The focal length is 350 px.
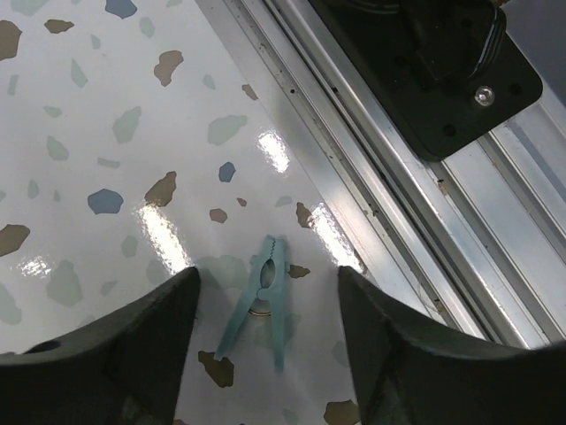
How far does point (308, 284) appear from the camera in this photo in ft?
0.51

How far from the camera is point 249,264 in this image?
0.511 feet

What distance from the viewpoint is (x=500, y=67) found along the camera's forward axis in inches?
6.47

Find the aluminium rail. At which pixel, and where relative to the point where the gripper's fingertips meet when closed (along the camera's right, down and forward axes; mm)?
[424, 239], offset (73, -13, 16)

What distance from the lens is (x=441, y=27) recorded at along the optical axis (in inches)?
6.34

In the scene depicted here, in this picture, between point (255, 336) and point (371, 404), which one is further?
point (255, 336)

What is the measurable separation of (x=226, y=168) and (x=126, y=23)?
92 millimetres

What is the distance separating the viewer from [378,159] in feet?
0.56

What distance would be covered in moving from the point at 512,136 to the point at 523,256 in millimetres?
59

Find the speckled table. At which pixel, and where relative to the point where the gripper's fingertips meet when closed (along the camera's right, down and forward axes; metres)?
(80, 177), offset (-0.088, -0.042, 0.010)

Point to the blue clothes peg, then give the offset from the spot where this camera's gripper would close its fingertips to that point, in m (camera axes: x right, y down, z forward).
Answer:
(277, 306), offset (0.003, 0.014, -0.003)

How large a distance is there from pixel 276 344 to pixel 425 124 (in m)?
0.12

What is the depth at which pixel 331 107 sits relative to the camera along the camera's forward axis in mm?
176

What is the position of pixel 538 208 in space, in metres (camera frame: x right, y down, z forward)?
(0.121, -0.003, 0.165)

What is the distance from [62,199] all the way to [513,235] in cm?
21.2

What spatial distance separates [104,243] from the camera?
0.505 ft

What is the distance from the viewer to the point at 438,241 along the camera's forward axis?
6.44 inches

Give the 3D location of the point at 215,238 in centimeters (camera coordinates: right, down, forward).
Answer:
(-3.3, 1.1, 15.7)

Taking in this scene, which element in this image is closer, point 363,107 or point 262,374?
point 262,374
